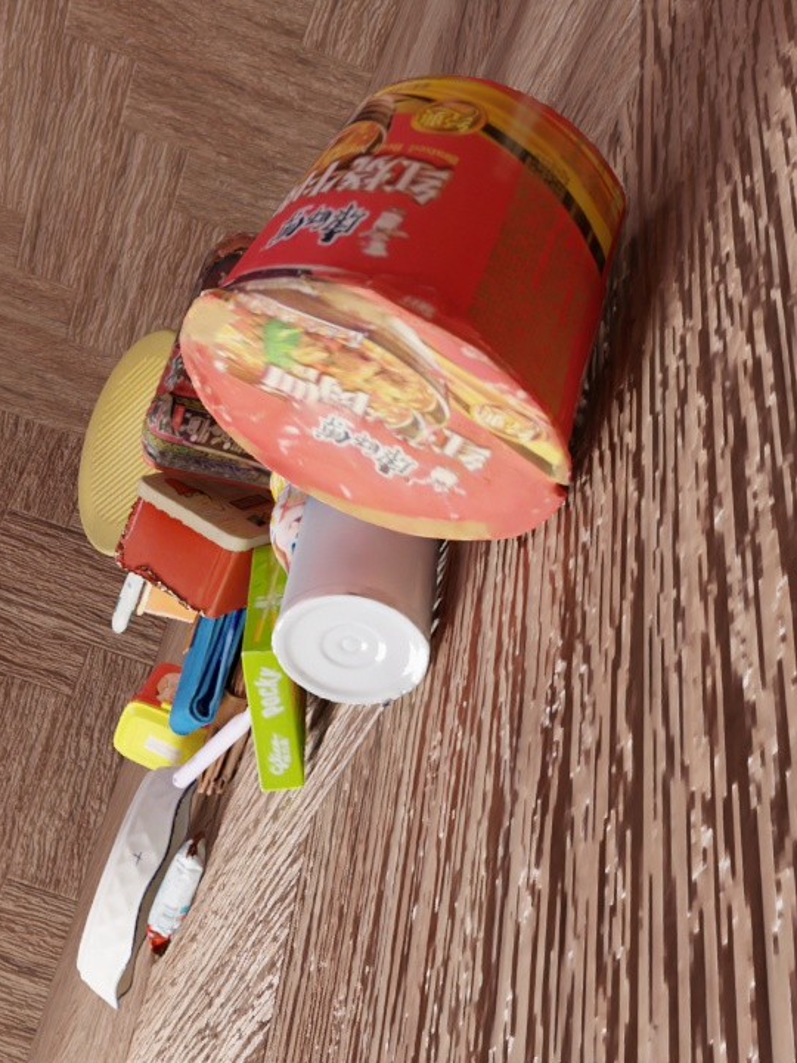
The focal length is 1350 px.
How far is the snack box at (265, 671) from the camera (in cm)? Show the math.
Edge pixels: (256, 549), (291, 789)
Physical span: about 13.9 cm
Apparent span = sqrt((291 - 256)^2 + (789 - 549)^2) = 243 px
Depth = focal length * physical span / apparent span = 1350 * 13.9 / 243 = 77.2 cm
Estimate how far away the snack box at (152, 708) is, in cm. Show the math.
Edge pixels: (178, 666), (115, 750)
Physical span: about 9.4 cm
Apparent span = sqrt((178 - 115)^2 + (750 - 666)^2) = 105 px
Depth = focal length * physical span / apparent span = 1350 * 9.4 / 105 = 120.9 cm
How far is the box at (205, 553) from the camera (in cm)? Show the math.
Edge pixels: (134, 503), (267, 549)
Physical span: about 9.5 cm
Apparent span = sqrt((267 - 134)^2 + (549 - 503)^2) = 141 px
Depth = focal length * physical span / apparent span = 1350 * 9.5 / 141 = 91.0 cm
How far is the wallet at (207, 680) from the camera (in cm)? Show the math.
Edge pixels: (226, 613), (185, 735)
Physical span: about 10.1 cm
Apparent span = sqrt((226 - 185)^2 + (735 - 613)^2) = 129 px
Depth = focal length * physical span / apparent span = 1350 * 10.1 / 129 = 105.7 cm
